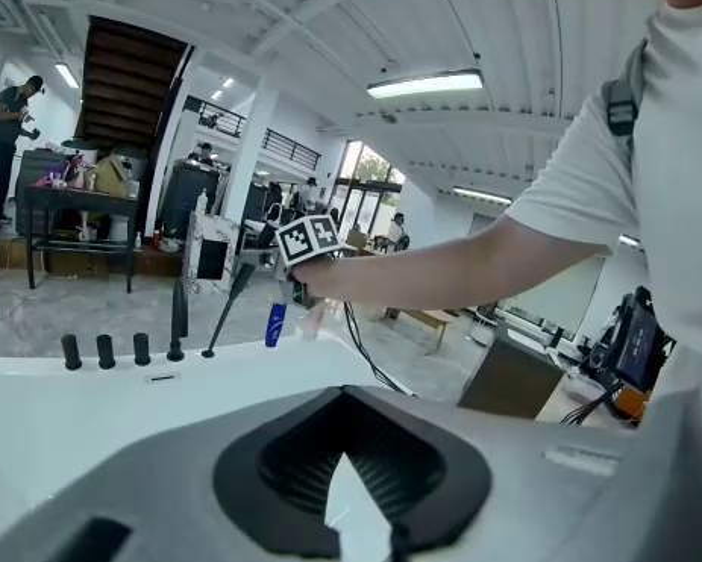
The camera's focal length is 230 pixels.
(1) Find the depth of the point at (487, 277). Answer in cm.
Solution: 30.3 cm.
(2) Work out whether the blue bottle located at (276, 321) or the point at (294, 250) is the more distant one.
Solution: The blue bottle located at (276, 321).
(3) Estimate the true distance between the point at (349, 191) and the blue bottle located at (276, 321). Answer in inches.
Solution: 192.6 in.
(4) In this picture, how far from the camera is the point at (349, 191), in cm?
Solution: 514.9 cm.
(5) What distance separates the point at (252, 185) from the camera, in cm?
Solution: 282.3 cm.
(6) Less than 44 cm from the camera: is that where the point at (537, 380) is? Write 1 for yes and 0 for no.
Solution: 0
